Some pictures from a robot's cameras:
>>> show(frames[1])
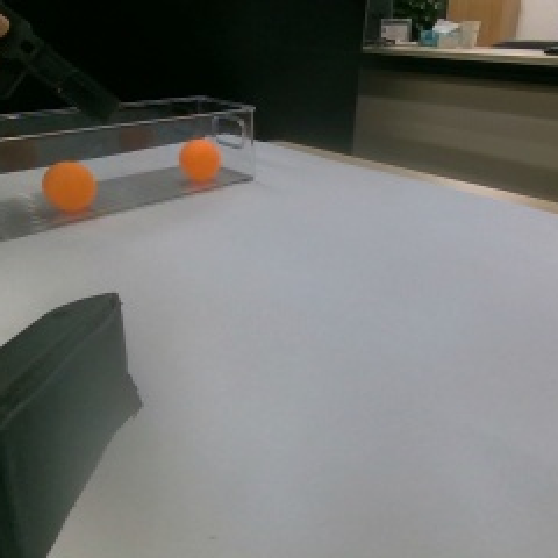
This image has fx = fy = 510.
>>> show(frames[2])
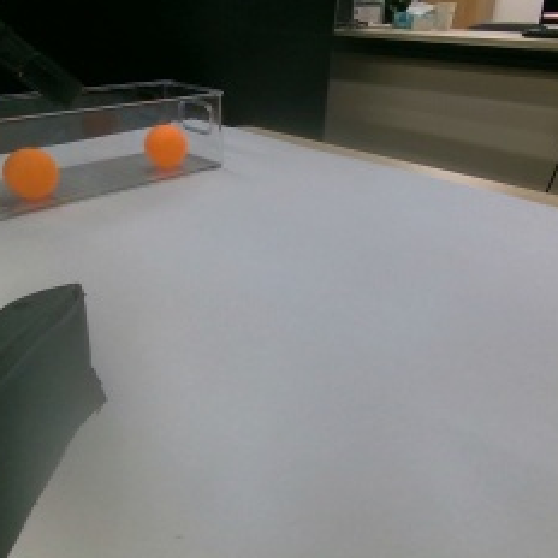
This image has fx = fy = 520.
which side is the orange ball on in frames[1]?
left
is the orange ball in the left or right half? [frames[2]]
left
